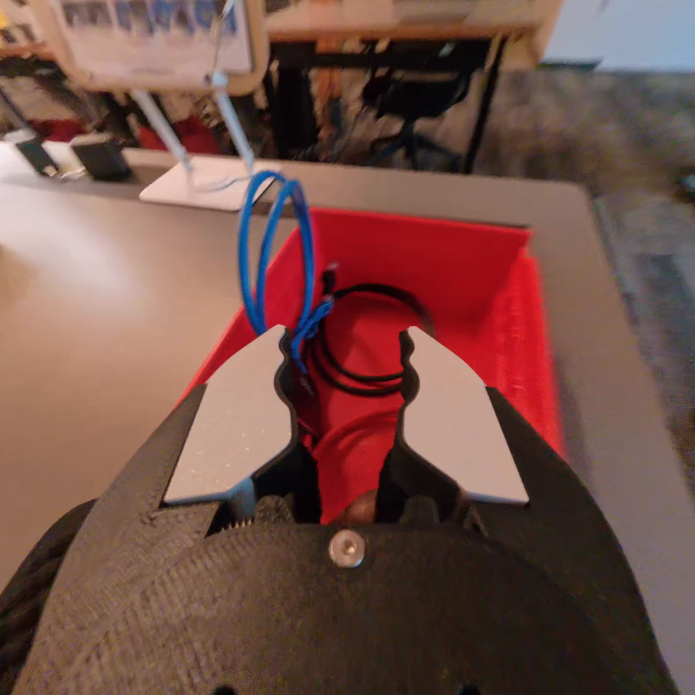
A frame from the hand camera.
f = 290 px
1. Identify whichever of the instruction board located at 203,184 and the grey table located at 94,300 lies farther from the camera.
the instruction board
2. Give me the depth of the red bin located at 443,263. Report lengths in inches.
~11.6 inches
3. Give me the depth of the surface at 159,56. Report lengths in inches.
~15.4 inches
